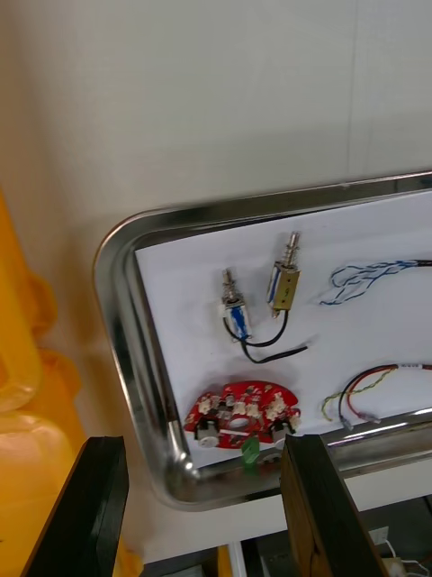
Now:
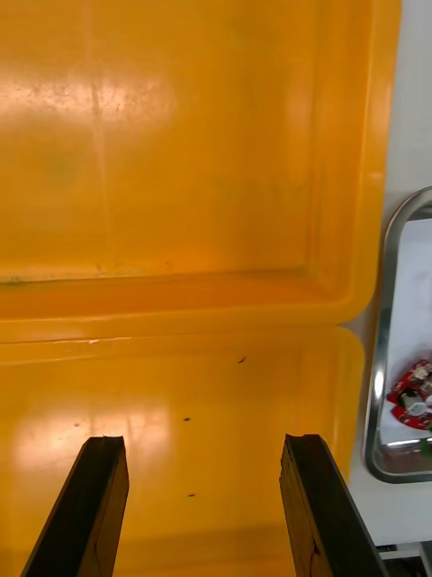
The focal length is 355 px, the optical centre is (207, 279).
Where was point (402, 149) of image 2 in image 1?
[120, 160]
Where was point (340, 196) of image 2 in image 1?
out of view
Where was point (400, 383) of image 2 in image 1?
[192, 415]
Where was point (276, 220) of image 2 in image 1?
out of view
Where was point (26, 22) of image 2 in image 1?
out of view
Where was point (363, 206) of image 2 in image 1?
out of view
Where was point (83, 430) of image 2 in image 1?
out of view
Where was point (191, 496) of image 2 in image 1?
out of view
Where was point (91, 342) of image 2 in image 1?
out of view
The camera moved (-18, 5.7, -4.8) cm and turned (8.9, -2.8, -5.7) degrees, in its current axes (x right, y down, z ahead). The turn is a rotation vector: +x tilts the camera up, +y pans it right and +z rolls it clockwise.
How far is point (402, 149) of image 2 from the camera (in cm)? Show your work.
Match in image 1: (120, 160)
Lens distortion: small
Without the rotation = (120, 160) rotated by (-8.9, 2.8, 5.7) degrees = (150, 213)
Shift in x = 150 − 402 = -252 px
Pixels from centre = 150 − 207 = -57 px
Depth = (focal length × move right − pixels from centre × move ahead) / shift = (355 × (-18) − (-57) × (-4.8)) / (-252) = (-6390 − 273.6) / (-252) = -6663.6 / (-252) = 26.4 cm
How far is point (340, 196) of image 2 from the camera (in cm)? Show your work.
Match in image 1: out of view, so can't triangulate
Depth ≈ 22.6 cm
